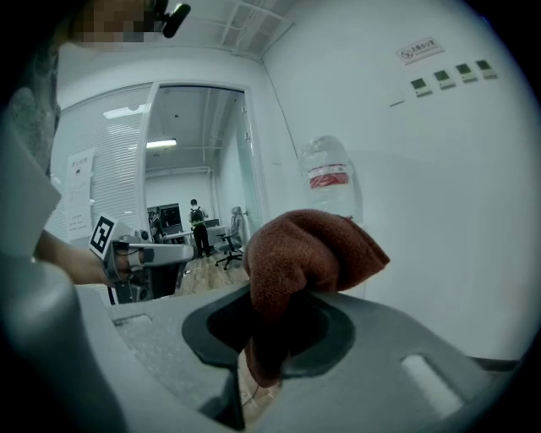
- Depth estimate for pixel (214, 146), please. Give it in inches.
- It's about 135.5 in away.
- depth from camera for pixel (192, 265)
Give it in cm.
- Somewhere near 279.8 cm.
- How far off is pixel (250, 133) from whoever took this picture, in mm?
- Close to 1041 mm.
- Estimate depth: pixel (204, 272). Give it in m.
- It's roughly 2.294 m from the lens.
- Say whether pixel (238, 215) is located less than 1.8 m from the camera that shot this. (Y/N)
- N
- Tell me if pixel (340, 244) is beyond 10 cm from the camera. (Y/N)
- N
